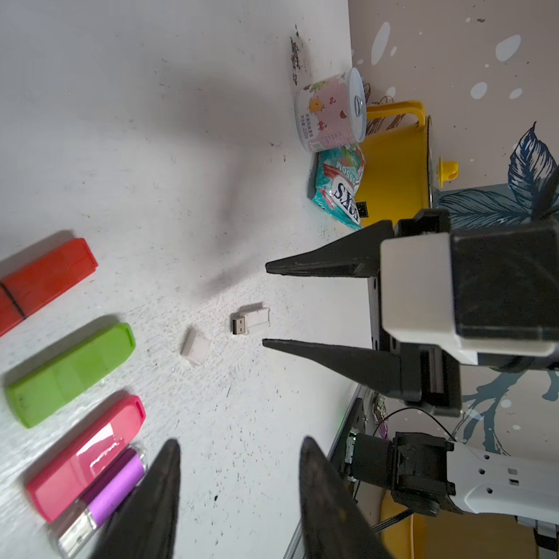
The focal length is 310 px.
Query: Measure the sideways offset of the snack packet at (340, 189) from the jaws.
a. left by 0.132 m
b. right by 0.132 m
Result: b. right by 0.132 m
Query: From fingertips to the tin at (328, 111), what's the distance?
a. 0.556 m
b. 0.218 m
c. 0.348 m
Result: c. 0.348 m
